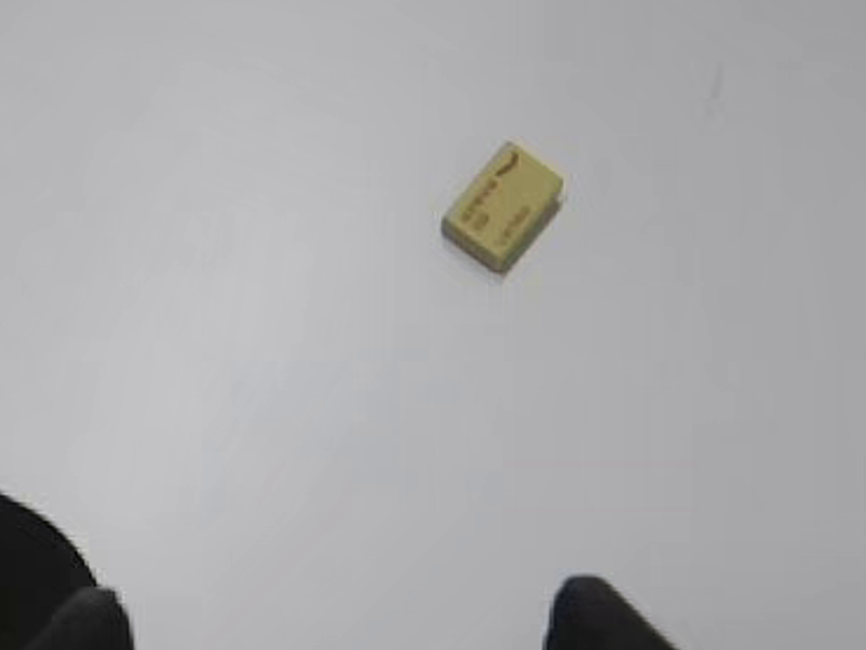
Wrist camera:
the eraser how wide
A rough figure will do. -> In reality, the eraser is 3 cm wide.
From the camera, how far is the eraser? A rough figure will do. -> The eraser lies at roughly 33 cm from the camera.
